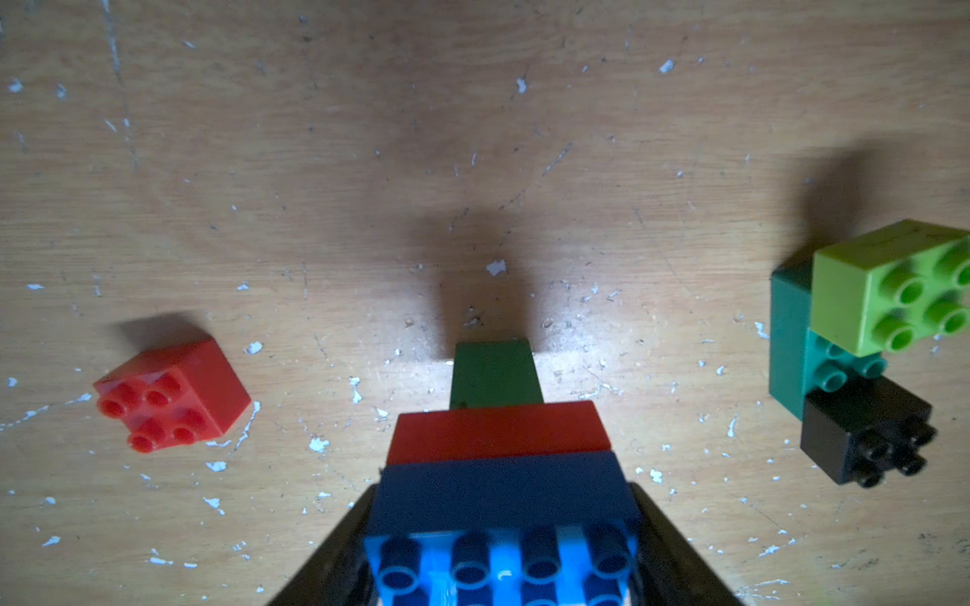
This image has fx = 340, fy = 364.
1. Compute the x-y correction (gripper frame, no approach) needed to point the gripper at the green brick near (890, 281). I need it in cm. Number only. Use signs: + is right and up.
(12.1, 4.8)
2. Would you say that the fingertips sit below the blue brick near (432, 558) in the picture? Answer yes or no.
no
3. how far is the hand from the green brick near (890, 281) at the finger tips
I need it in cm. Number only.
13.4
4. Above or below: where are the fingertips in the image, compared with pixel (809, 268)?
below
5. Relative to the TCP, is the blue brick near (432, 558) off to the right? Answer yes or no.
no
